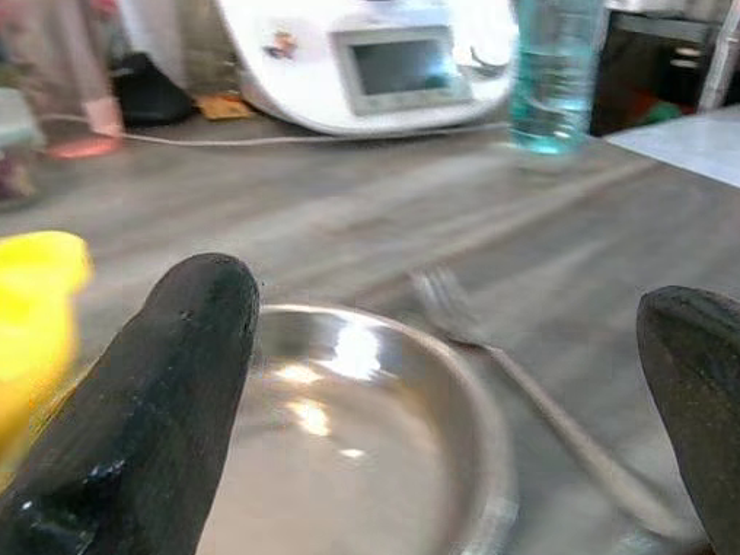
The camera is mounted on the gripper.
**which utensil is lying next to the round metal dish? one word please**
fork

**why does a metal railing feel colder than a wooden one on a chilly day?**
metal conducts heat away from your hand faster than wood does.

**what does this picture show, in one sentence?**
it's a slightly blurry close-up of a tabletop with tableware between two dark gripper fingers and a white appliance behind.

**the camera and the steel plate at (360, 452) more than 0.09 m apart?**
yes

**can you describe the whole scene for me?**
a gripper with two dark fingers is reaching over a grey, wood-look surface, with a shiny metal dish and a fork in front of it. something bright yellow is at the left edge. in the background there's a white appliance with a small screen, a clear bluish container and some other blurry items.

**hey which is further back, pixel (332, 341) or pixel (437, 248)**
pixel (437, 248)

